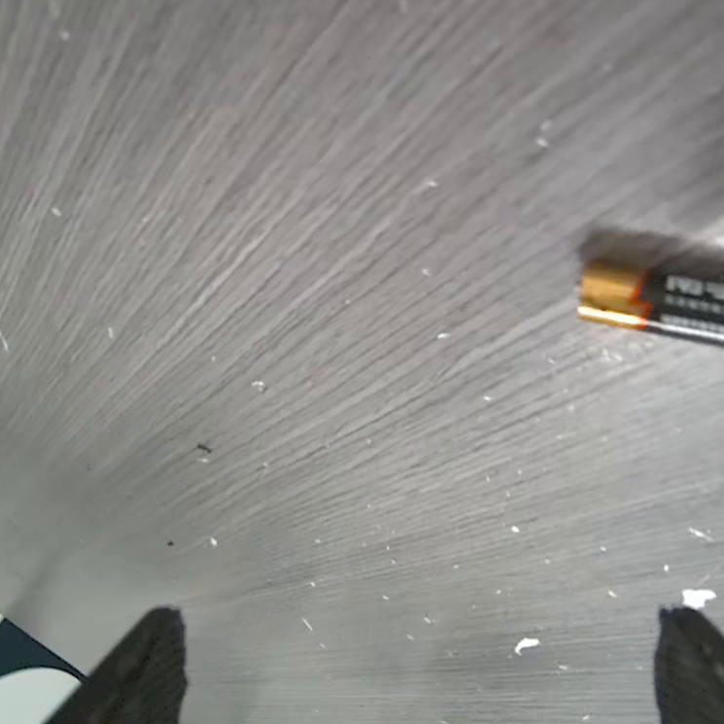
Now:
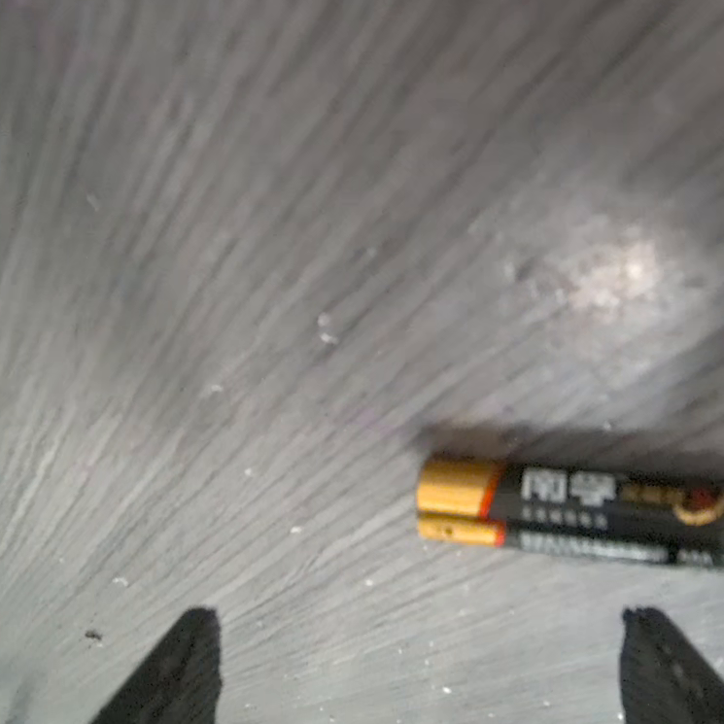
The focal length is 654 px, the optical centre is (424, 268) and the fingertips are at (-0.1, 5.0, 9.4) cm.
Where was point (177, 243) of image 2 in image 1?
[454, 46]
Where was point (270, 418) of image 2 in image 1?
[465, 217]
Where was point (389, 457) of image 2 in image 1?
[553, 262]
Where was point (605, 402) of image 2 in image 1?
out of view
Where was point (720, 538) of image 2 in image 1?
out of view
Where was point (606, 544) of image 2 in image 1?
out of view
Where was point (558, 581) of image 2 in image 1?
[655, 405]
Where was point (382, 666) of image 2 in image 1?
[464, 497]
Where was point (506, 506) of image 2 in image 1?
[655, 295]
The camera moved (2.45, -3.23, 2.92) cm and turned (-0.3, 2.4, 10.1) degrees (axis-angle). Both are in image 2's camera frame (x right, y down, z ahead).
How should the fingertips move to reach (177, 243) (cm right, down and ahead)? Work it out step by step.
Same point in image 1: (454, 46)
Lens distortion: small
With the camera's turn undone = (454, 46) rotated by (0.3, -2.4, -10.1) degrees = (387, 43)
Shift in x = 387 - 177 = 210 px
Pixels from centre = 387 - 424 = -37 px
Depth = (focal length * move right - pixels from centre * move ahead) / shift = (654 * 2.45 - (-37) * 2.92) / 210 = (1602.3 - (-108.04)) / 210 = 1710.34 / 210 = 8.1 cm
Right of the camera = (x - centre x) * depth / focal length = (177 - 424) * 8.1 / 654 = -3.1 cm
Down from the camera = (y - centre y) * depth / focal length = (243 - 268) * 8.1 / 654 = -0.3 cm
Offset = (right, down, depth) - fingertips = (-3.1, -0.3, 8.1) - (-0.1, 5.0, 9.4) = (-3.0, -5.3, -1.3) cm
Between the fingers? no
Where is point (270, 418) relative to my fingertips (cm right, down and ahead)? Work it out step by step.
Same point in image 1: (465, 217)
Lens distortion: small
With the camera's turn undone = (465, 217) rotated by (0.3, -2.4, -10.1) degrees = (428, 210)
Shift in y = 210 - 418 = -208 px
Pixels from centre = 210 - 268 = -58 px
Depth = (focal length * move down - pixels from centre * move ahead) / shift = (654 * (-3.23) - (-58) * 2.92) / (-208) = (-2112.42 - (-169.36)) / (-208) = -1943.06 / (-208) = 9.3 cm
Right of the camera = (x - centre x) * depth / focal length = (270 - 424) * 9.3 / 654 = -2.2 cm
Down from the camera = (y - centre y) * depth / focal length = (418 - 268) * 9.3 / 654 = 2.1 cm
Offset = (right, down, depth) - fingertips = (-2.2, 2.1, 9.3) - (-0.1, 5.0, 9.4) = (-2.1, -2.9, -0.1) cm
Between the fingers? no
